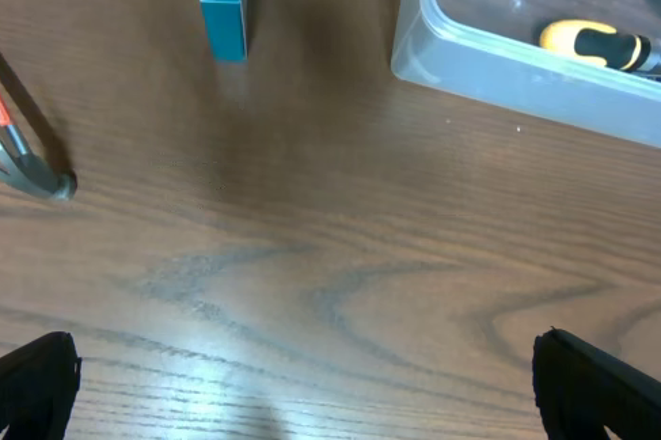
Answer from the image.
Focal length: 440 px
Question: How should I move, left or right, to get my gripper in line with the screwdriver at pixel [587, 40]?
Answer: right

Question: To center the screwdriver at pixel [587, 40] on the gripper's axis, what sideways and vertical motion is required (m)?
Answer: right by 0.179 and up by 0.037

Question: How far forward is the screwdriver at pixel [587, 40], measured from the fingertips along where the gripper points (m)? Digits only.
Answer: 0.236

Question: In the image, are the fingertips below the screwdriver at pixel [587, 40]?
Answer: yes

